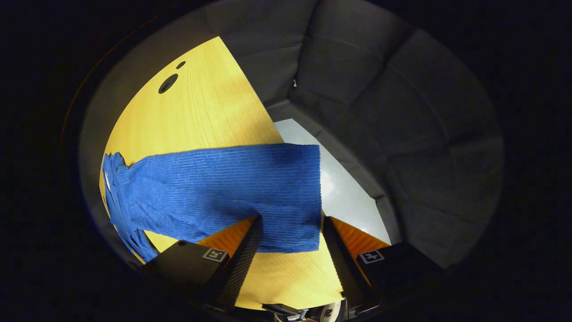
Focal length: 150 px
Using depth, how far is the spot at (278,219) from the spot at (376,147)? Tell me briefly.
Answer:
The distance is about 61.1 centimetres.
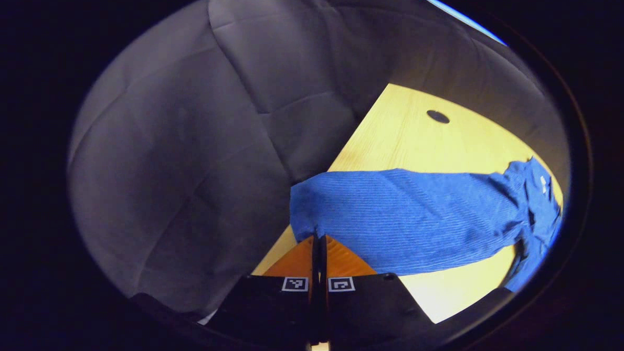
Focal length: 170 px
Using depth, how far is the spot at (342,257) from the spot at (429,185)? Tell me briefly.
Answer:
The distance is about 15.3 centimetres.
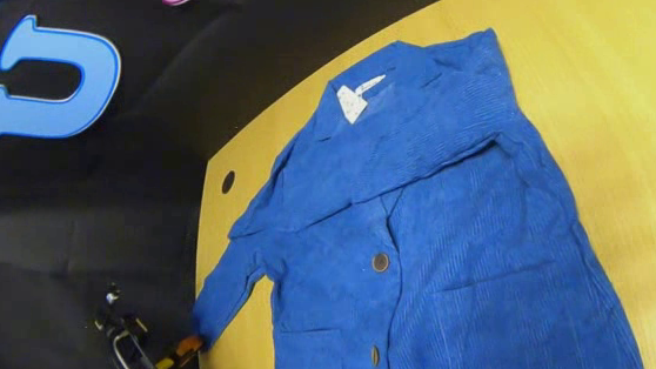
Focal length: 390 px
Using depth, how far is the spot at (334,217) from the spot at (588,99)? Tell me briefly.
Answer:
The distance is about 34.6 centimetres.
